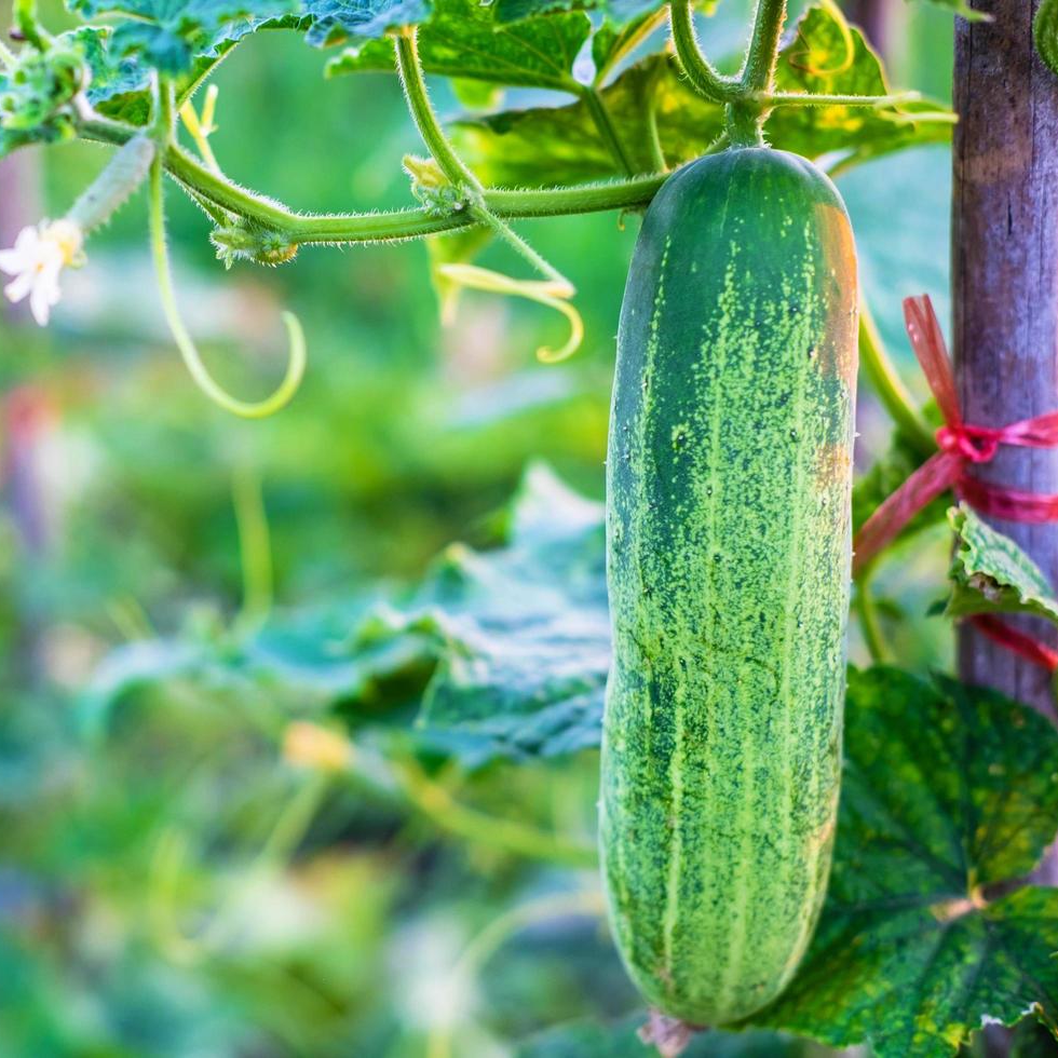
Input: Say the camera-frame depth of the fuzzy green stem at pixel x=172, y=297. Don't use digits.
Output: Forty-four centimetres.
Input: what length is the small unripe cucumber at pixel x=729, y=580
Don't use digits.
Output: Eighteen centimetres.
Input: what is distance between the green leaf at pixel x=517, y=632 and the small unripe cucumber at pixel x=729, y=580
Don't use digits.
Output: Fourteen centimetres.
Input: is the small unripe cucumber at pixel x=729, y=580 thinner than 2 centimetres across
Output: No.
